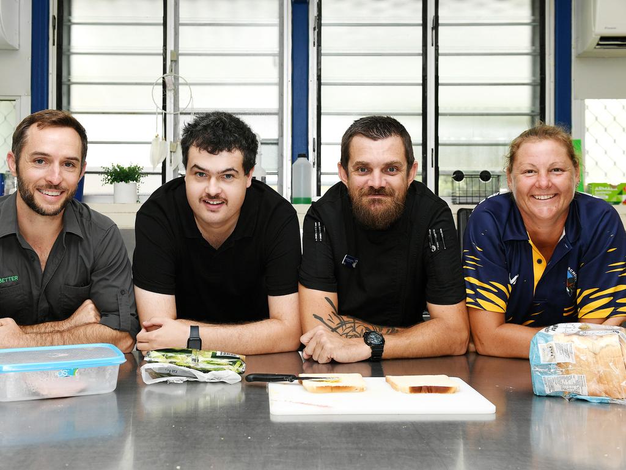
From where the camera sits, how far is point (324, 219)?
6.04ft

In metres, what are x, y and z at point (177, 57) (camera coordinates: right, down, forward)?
(-0.97, -1.26, 4.18)

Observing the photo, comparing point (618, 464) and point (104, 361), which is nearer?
point (618, 464)

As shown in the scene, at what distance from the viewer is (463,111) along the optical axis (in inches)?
169

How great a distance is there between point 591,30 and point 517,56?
0.52 metres

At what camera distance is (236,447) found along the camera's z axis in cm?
81

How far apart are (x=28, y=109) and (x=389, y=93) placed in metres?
2.60

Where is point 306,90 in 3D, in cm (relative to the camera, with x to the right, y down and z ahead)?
(-5, -104, 421)

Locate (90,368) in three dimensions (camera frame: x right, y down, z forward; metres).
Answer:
(-0.41, 0.25, 1.09)

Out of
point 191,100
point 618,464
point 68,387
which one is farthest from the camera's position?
point 191,100

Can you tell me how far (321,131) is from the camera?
168 inches

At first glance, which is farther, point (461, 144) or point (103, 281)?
point (461, 144)

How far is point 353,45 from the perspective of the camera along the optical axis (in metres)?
4.27

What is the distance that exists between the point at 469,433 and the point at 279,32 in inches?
150

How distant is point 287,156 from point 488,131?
149 cm

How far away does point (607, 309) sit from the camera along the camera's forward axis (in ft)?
5.36

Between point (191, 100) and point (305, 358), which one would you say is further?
point (191, 100)

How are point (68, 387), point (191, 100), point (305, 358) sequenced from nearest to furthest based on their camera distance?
1. point (68, 387)
2. point (305, 358)
3. point (191, 100)

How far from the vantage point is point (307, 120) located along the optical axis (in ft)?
13.9

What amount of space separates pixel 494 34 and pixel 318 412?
13.1 ft

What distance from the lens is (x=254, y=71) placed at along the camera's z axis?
424 centimetres

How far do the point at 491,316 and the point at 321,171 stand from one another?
280 cm

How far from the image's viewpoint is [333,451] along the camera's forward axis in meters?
0.80
